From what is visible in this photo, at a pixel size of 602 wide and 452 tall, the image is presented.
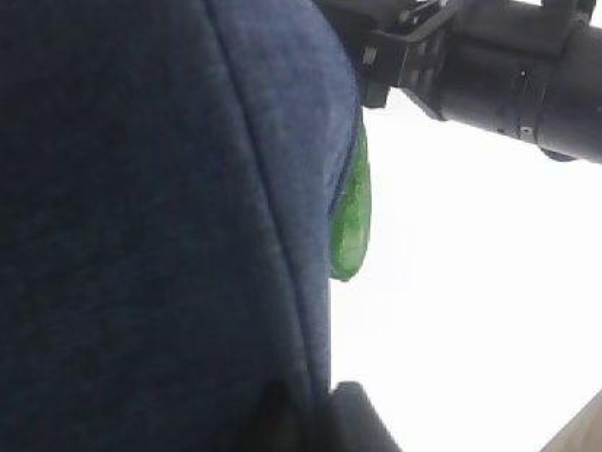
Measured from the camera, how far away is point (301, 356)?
4.12 inches

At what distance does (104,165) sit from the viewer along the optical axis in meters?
0.10

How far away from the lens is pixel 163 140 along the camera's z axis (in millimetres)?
102

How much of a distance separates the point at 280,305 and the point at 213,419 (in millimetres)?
20

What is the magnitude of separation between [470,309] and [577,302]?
0.12 metres

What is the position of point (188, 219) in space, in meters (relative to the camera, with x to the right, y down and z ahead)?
(-0.016, -0.001, 0.104)

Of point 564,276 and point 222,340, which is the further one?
point 564,276

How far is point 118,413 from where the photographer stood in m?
0.11

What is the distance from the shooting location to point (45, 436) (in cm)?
10.7

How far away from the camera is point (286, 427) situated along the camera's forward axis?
97 millimetres

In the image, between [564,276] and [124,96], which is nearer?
[124,96]

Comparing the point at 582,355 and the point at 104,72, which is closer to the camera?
the point at 104,72

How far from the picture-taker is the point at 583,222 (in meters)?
0.55

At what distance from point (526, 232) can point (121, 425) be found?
0.44 m

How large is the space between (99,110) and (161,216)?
0.02 metres

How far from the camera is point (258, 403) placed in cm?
10.3

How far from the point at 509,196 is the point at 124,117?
43.3 cm

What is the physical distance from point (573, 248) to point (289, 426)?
0.49 metres

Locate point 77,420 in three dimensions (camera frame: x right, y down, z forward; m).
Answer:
(-0.034, 0.029, 0.108)

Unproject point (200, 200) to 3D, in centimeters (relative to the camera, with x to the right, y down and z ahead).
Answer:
(-1.5, -0.4, 10.4)

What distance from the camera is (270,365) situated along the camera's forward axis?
0.10 meters
